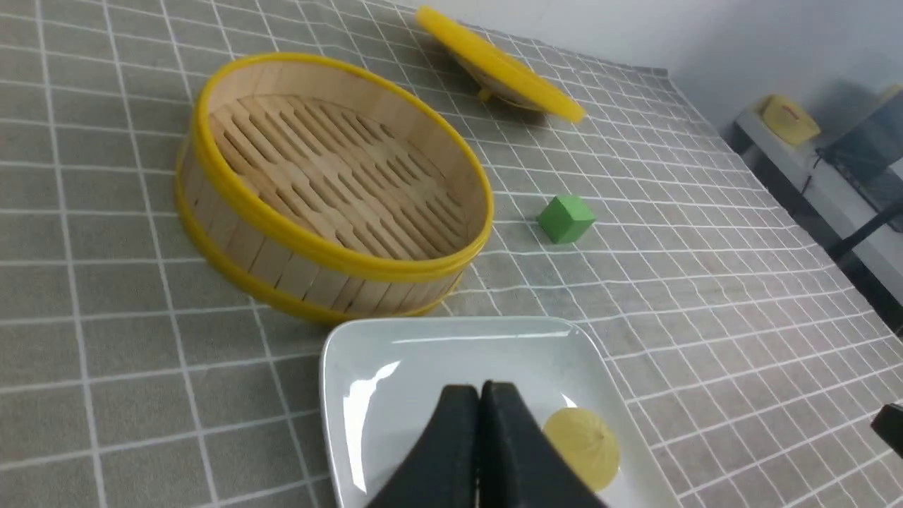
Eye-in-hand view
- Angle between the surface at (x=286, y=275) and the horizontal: 88 deg
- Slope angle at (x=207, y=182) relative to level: 90 deg
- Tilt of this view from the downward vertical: 52 deg
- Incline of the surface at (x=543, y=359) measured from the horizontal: 21 deg
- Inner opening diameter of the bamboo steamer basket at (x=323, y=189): 208 mm
